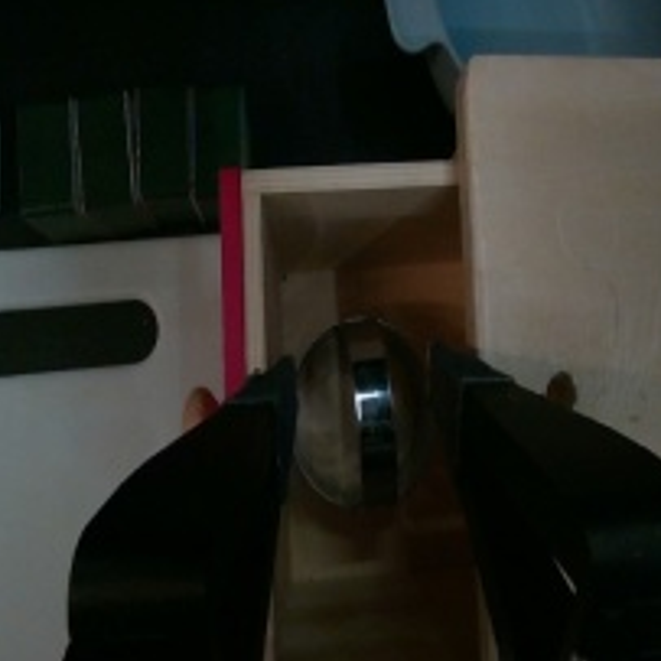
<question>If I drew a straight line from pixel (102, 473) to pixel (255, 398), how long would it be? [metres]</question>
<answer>0.141 metres.</answer>
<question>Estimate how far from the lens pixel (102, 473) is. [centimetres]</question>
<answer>22.2 centimetres.</answer>
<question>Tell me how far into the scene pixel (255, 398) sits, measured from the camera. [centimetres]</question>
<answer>11.3 centimetres.</answer>
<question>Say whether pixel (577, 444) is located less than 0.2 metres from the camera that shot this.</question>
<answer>Yes.</answer>
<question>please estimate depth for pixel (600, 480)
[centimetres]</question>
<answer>7.8 centimetres.</answer>
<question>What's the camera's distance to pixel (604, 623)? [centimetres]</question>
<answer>7.0 centimetres.</answer>
